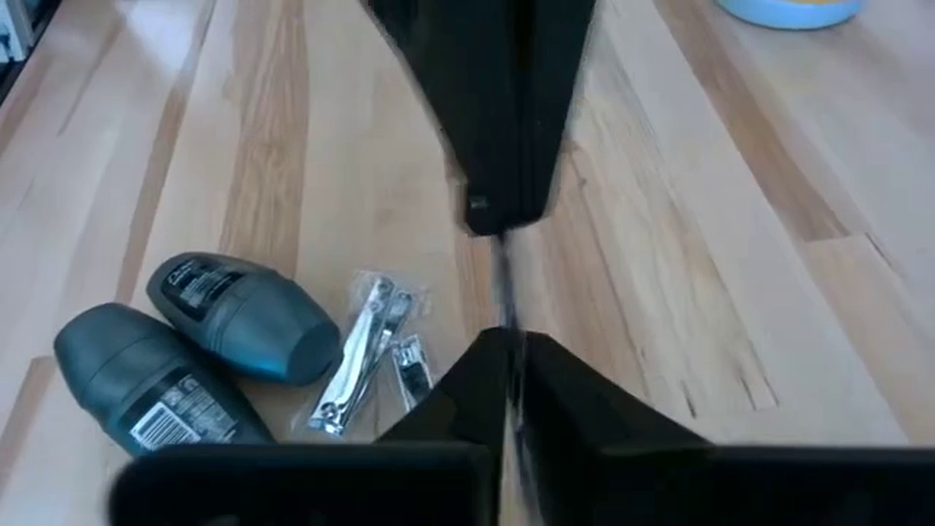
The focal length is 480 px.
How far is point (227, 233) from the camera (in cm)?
27.5
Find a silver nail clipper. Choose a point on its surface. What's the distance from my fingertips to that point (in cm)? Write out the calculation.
Where the fingertips would meet: pixel (512, 347), depth ≈ 10.9 cm
Silver nail clipper: pixel (387, 306), depth ≈ 24.0 cm
Forward = object depth − fingertip depth = 24.0 − 10.9 = 13.1 cm
Right of the fingertips ≈ -5.0 cm
Down from the fingertips ≈ 0.2 cm
Total distance = √(forward² + right² + down²) = √(13.1² + (-5.0)² + 0.2²) = 14.0 cm
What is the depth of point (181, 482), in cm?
3.6
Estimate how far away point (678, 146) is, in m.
0.287
